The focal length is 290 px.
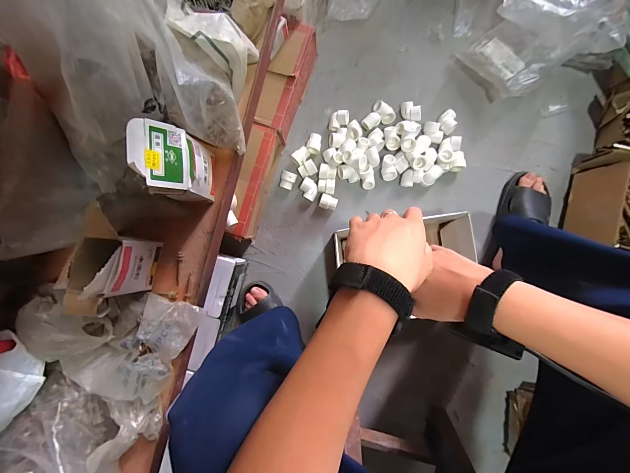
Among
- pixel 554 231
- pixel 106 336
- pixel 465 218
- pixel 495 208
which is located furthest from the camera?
pixel 495 208

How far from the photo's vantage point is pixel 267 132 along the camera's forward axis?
634 mm

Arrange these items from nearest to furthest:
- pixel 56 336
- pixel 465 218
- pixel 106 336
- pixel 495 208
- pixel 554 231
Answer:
1. pixel 56 336
2. pixel 106 336
3. pixel 554 231
4. pixel 465 218
5. pixel 495 208

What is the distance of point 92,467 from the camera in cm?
33.7

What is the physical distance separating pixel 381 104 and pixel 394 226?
1.700ft

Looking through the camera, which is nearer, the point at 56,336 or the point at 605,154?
the point at 56,336

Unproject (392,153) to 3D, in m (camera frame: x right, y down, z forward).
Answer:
(0.186, -0.199, 0.709)

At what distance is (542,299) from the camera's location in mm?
261

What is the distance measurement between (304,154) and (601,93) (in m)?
0.713

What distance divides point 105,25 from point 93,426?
450mm

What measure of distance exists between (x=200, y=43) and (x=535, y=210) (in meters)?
0.729

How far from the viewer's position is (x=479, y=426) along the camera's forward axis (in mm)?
707

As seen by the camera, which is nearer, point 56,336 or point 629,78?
point 56,336

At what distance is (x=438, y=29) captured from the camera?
0.714 m

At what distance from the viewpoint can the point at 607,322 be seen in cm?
24.3

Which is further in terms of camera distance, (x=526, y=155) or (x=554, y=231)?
(x=526, y=155)

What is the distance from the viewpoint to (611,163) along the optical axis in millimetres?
624

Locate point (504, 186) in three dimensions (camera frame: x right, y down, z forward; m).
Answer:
(0.450, -0.118, 0.699)

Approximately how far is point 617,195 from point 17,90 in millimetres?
987

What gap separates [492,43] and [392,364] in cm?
77.7

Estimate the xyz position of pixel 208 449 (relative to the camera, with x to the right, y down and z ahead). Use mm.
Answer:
(-90, 179, 249)

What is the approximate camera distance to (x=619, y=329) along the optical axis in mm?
237

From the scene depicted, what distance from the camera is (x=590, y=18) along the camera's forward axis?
1.887 ft
